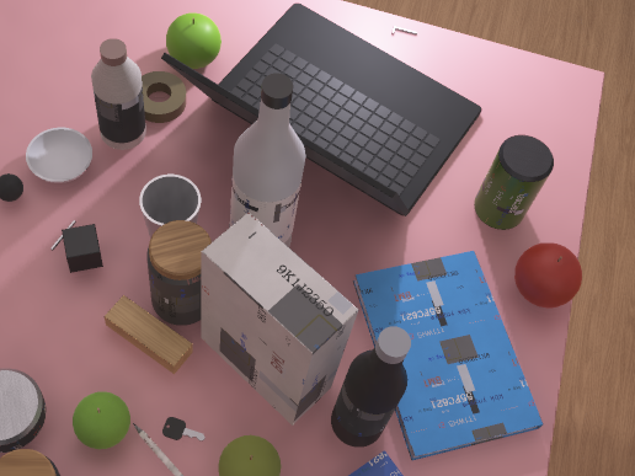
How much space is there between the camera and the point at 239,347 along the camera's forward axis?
100.0 centimetres

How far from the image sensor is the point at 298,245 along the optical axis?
115.4 cm

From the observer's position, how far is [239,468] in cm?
95.5

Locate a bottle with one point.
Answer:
(270, 162)

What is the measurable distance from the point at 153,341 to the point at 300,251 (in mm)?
217

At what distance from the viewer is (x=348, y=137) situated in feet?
4.02

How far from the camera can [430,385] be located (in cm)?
106.5

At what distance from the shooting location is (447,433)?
3.412 feet

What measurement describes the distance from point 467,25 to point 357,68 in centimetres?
101.0

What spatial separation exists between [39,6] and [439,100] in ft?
1.85

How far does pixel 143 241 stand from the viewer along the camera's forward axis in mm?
1133

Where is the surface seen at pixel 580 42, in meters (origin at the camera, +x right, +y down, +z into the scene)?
(0.618, -0.460, 2.223)

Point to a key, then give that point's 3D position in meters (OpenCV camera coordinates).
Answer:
(180, 429), at (-0.150, 0.209, 1.023)

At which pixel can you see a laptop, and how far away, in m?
(350, 106), 1.249 m

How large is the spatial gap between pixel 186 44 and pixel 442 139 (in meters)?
0.36

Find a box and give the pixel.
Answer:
[272, 317]

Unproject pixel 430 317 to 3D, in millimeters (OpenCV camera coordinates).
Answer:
(132, 94, 1106)

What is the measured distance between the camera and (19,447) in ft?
3.24
